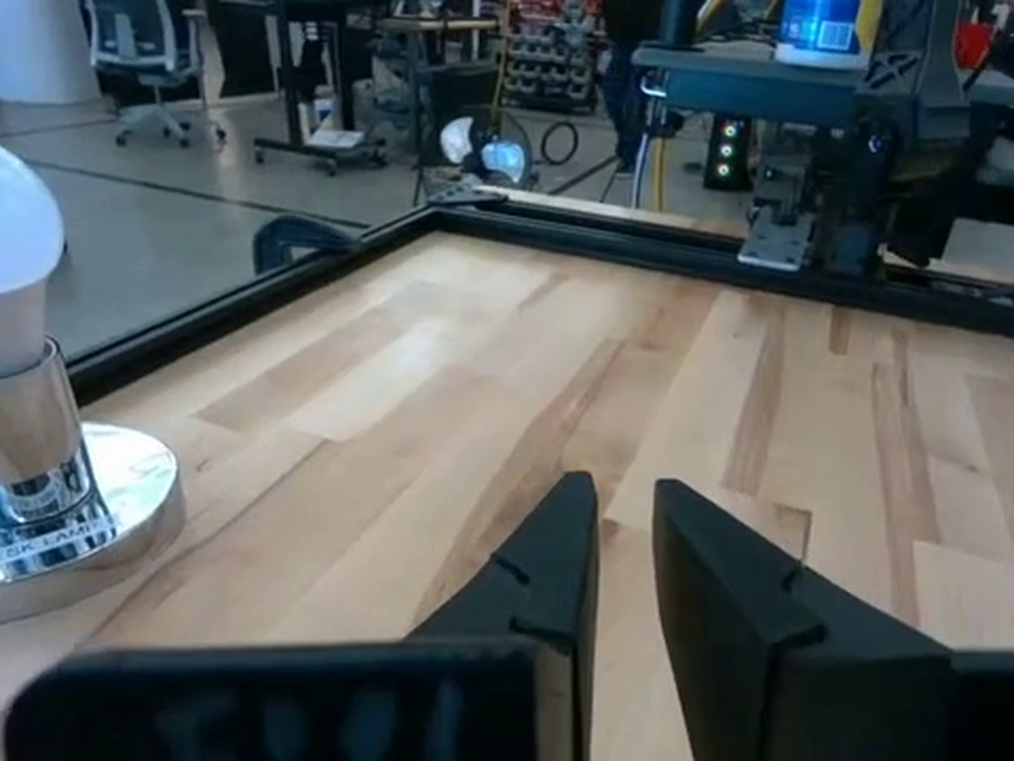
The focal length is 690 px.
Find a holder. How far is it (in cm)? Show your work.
Position in the image: (36, 514)
Opposite edges: (9, 377), (45, 609)
Apparent span = √((45 − 9)² + (609 − 377)²) = 235 px
Real span ≈ 8.1 cm
Depth = focal length × real span / apparent span = 690 × 8.1 / 235 = 23.8 cm
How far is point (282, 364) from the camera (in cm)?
40.2
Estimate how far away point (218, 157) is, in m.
4.15
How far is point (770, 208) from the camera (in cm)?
58.7
